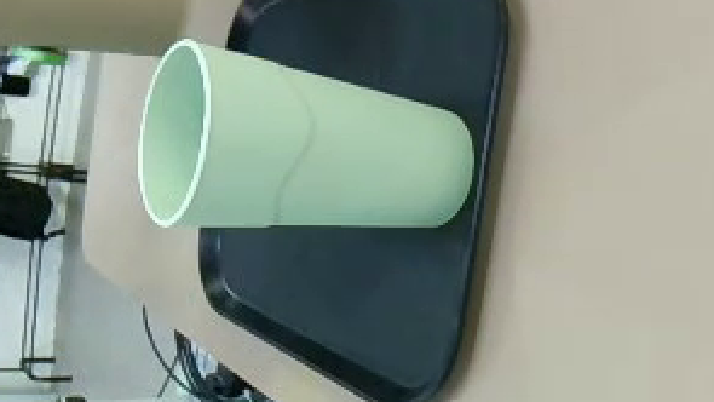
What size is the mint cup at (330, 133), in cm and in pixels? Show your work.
True size ≈ 17.0 cm
Edge pixels: (141, 133), (468, 133)
Size in the image = 468 − 141 = 327 px
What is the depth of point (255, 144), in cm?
37.7
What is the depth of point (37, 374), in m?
4.288
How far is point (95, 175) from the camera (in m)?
1.038
